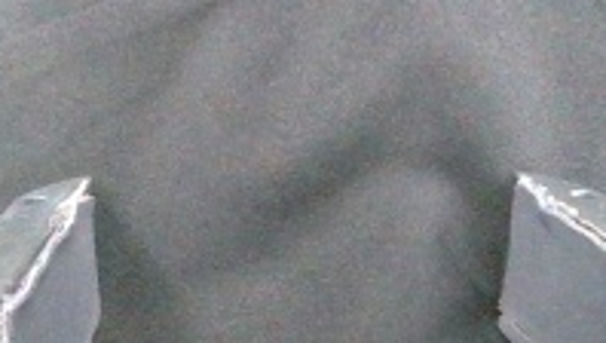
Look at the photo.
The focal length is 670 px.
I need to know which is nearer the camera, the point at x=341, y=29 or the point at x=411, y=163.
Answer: point at x=411, y=163
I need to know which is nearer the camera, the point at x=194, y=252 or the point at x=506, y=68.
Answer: point at x=194, y=252
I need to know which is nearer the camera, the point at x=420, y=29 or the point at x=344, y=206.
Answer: point at x=344, y=206
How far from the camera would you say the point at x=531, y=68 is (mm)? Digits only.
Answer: 157
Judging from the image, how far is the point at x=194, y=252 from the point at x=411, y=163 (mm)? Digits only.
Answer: 48
